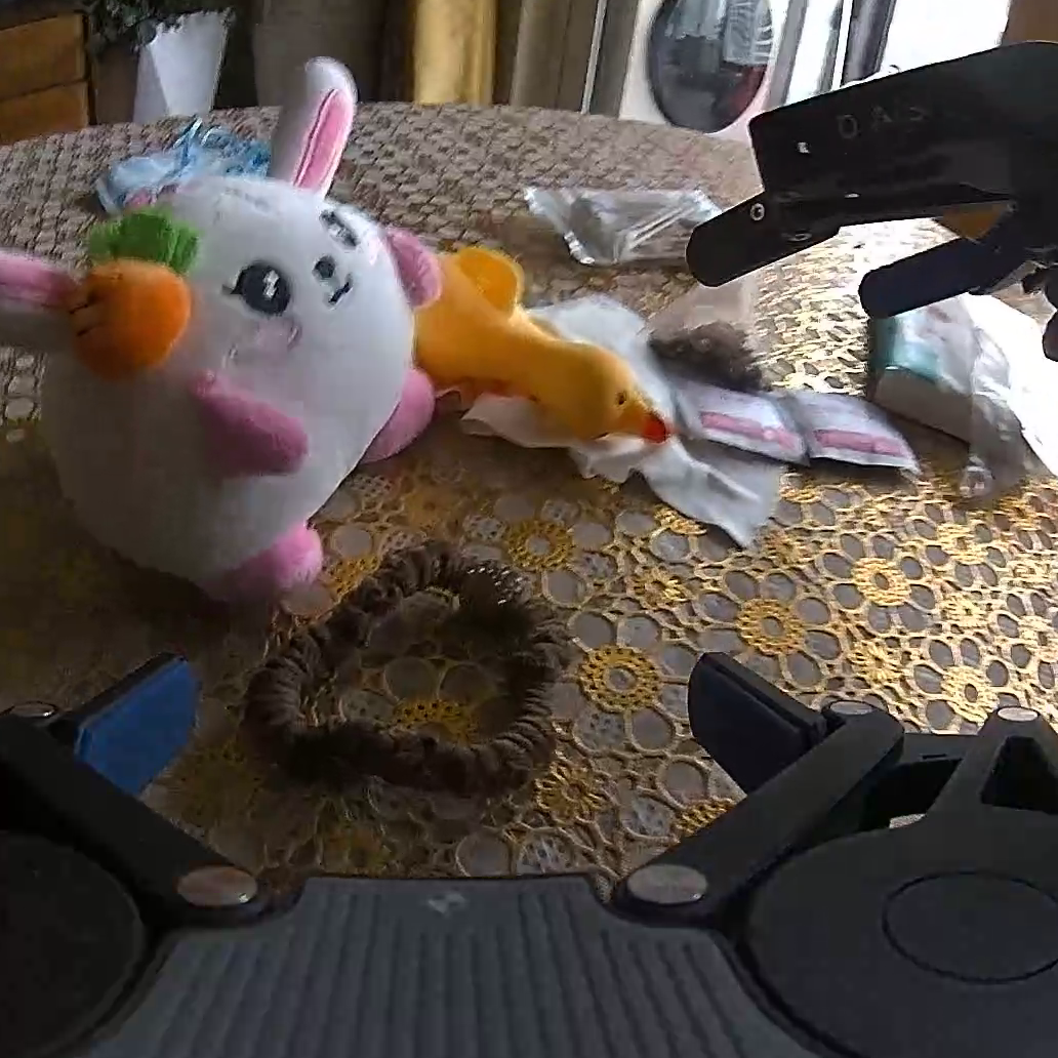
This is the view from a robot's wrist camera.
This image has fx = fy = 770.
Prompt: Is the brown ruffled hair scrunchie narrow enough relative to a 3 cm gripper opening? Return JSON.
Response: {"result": false}

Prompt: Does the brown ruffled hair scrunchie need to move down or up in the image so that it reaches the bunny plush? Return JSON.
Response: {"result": "up"}

